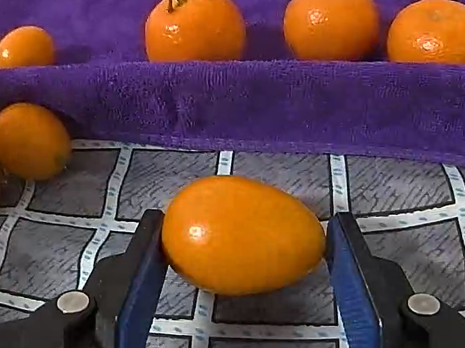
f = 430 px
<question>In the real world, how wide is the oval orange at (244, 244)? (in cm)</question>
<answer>4.2 cm wide.</answer>
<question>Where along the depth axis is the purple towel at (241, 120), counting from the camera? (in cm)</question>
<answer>The depth is 15.4 cm.</answer>
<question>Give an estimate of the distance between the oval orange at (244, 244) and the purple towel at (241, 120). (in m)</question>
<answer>That's roughly 0.063 m.</answer>
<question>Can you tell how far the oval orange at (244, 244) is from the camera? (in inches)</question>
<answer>That's 3.8 in.</answer>
